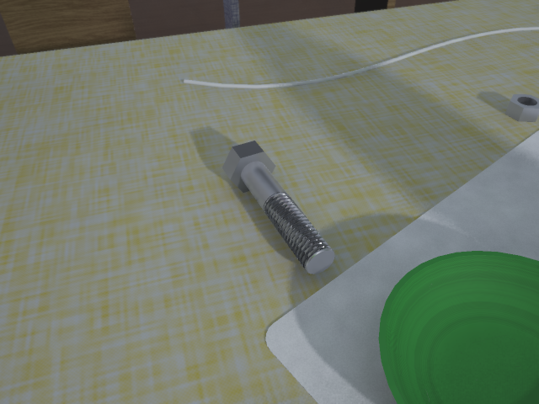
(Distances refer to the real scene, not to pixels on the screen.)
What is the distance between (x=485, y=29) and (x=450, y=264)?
448 millimetres

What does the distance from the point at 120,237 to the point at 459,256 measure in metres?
0.21

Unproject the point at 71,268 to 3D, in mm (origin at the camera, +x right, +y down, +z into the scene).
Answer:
(-122, 41, 268)

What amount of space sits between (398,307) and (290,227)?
0.253 ft

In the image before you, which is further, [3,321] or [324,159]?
[324,159]

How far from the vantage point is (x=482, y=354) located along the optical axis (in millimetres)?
215

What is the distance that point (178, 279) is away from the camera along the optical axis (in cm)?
26.0

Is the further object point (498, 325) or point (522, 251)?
point (522, 251)

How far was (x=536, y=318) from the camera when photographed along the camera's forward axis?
0.23 metres

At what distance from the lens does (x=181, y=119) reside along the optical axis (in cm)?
40.0

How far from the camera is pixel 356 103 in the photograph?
41.7 cm

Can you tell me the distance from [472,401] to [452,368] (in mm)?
17

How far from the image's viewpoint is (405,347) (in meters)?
0.21

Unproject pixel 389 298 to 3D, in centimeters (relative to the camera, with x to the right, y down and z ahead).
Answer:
(5.9, 4.7, 21.3)

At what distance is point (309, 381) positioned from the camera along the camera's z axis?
0.689ft

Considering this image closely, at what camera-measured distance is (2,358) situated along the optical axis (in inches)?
8.80

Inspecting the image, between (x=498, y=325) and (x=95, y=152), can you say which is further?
(x=95, y=152)

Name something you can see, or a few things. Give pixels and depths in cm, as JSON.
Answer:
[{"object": "nut", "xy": [523, 108], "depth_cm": 37.8}]
